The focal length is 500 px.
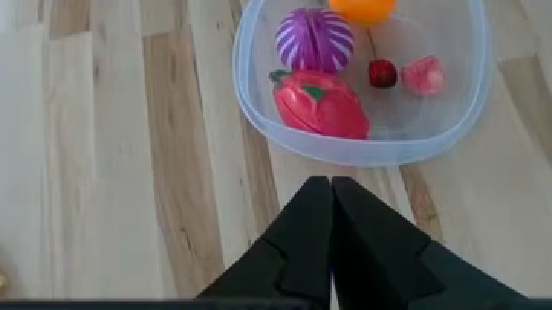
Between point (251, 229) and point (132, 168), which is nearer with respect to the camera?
point (251, 229)

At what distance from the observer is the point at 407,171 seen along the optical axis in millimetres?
345

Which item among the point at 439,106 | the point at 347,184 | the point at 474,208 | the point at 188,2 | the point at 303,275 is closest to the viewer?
the point at 303,275

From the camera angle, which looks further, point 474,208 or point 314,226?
point 474,208

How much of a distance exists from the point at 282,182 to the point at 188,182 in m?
0.068

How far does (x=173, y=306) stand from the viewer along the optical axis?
0.036 m

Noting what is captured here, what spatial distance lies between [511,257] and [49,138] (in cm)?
34.6

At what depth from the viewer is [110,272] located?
0.352 meters

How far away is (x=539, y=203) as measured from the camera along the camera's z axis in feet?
1.066

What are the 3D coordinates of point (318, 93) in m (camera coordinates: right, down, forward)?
(0.029, -0.041, 0.330)

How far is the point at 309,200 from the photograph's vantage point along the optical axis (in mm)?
92

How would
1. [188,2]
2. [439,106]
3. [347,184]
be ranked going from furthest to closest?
[188,2] > [439,106] > [347,184]

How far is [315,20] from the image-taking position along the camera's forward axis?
348mm

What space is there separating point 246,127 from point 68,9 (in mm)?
204

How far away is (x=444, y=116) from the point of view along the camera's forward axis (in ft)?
1.160

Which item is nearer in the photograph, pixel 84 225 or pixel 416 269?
pixel 416 269

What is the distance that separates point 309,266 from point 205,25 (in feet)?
1.210

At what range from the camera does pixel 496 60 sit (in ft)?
1.190

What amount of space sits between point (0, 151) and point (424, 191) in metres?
0.324

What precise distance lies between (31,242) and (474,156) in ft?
1.055

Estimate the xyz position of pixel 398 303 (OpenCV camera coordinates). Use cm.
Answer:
(1.5, 1.8, 6.2)

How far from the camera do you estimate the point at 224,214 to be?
35.4 centimetres

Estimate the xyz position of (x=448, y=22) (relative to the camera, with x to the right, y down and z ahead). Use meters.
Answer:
(0.136, -0.105, 0.378)
